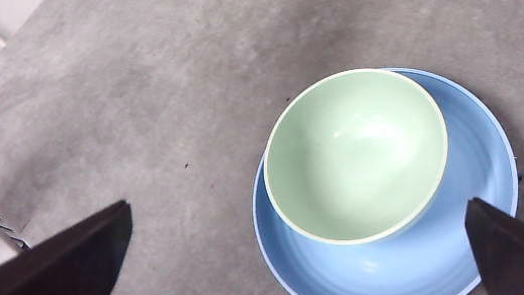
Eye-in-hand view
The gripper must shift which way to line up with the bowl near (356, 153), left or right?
Looks like right.

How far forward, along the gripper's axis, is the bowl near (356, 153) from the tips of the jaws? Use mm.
234 mm along the approach axis.

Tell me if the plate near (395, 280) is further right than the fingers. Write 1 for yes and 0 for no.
1

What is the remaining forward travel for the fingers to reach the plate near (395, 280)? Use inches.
Around 5.9 in to go.

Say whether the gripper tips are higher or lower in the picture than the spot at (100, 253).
In the picture, the gripper tips appear higher than the spot at (100, 253).

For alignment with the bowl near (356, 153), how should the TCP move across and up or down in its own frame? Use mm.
The in-plane displacement from the gripper axis to the bowl near (356, 153) amounts to 48 mm to the right and 103 mm down.

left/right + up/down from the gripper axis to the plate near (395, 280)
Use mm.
It's 67 mm to the right and 158 mm down in the gripper's frame.

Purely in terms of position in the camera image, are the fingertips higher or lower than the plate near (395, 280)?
The fingertips are higher in the camera image.

